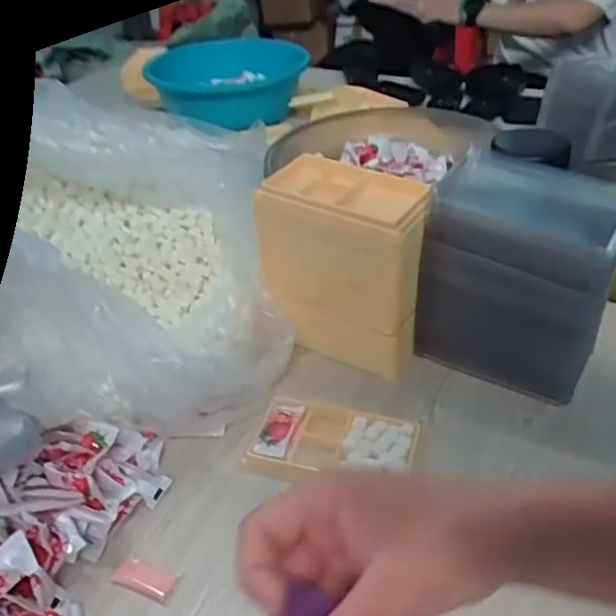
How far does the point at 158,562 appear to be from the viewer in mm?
438

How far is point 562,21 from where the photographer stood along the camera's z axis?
156.8 centimetres

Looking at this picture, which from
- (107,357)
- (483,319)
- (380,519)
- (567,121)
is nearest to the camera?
(380,519)

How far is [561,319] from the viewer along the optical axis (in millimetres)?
485

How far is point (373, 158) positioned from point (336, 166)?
0.294m

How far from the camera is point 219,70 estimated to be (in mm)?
1241

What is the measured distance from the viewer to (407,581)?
0.237 meters

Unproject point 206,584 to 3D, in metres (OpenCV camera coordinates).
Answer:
(-0.068, 0.185, 0.419)

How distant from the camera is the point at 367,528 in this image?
0.260 meters

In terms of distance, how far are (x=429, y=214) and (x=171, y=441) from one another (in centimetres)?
28.3

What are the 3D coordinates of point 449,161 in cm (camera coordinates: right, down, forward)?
(18.6, -19.2, 82.0)

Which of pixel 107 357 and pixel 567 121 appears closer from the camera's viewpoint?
pixel 107 357

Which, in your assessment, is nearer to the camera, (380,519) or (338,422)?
(380,519)

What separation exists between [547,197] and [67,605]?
1.581ft

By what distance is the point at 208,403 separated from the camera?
510 mm

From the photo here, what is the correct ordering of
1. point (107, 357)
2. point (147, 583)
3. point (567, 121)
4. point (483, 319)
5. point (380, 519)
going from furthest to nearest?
point (567, 121), point (483, 319), point (107, 357), point (147, 583), point (380, 519)

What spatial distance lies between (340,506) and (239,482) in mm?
240

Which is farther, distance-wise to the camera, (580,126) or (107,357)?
(580,126)

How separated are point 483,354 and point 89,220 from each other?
1.579 ft

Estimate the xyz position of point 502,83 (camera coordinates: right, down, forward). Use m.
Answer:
(0.399, -0.461, 1.281)

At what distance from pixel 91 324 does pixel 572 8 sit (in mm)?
1550

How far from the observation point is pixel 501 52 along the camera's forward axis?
1812mm

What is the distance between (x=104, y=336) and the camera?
46.7 cm
